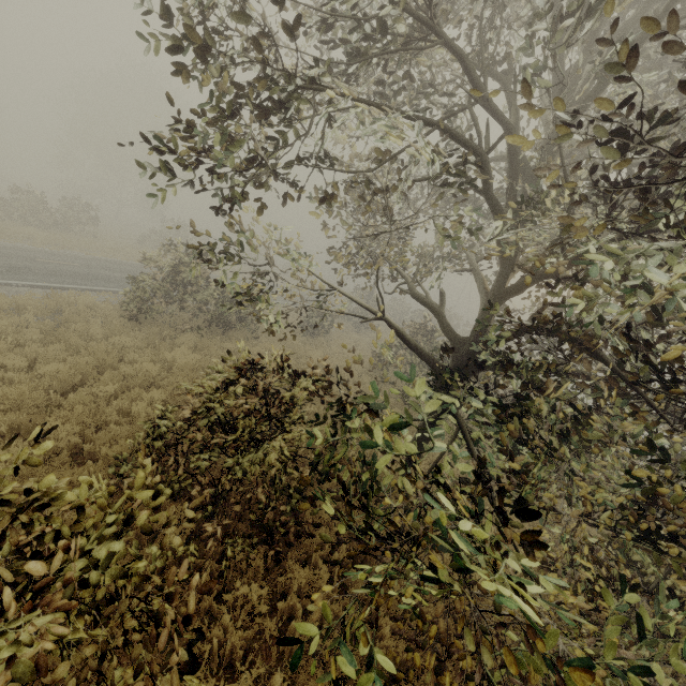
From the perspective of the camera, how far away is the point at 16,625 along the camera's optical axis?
1.49m

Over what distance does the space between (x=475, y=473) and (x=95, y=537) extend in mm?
3464

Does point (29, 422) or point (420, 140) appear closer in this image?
point (420, 140)

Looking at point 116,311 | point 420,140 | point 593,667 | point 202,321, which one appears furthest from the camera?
point 202,321

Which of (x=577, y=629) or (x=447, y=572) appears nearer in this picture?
(x=447, y=572)

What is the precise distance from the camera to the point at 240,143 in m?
3.96

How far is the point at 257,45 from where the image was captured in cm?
354

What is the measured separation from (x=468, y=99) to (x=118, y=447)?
7.74 meters

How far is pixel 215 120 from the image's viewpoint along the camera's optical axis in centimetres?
410

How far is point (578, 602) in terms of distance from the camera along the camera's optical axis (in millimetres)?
3240

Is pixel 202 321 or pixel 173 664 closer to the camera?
pixel 173 664

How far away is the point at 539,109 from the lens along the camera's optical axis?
2.65 m

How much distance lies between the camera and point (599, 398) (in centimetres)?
425

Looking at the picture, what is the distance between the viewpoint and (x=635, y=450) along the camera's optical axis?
2.79 m

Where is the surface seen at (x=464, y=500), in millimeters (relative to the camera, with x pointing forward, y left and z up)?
(2857, -1013, -1308)

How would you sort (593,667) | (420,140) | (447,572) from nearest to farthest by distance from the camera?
(593,667), (447,572), (420,140)

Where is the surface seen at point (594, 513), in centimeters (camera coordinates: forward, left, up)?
(370, -271, -184)

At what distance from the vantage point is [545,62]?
4.35 metres

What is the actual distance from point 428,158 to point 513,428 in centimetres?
312

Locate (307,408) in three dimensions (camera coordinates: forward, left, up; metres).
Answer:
(9.76, 1.02, -1.88)

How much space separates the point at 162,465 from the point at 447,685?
4.65 meters
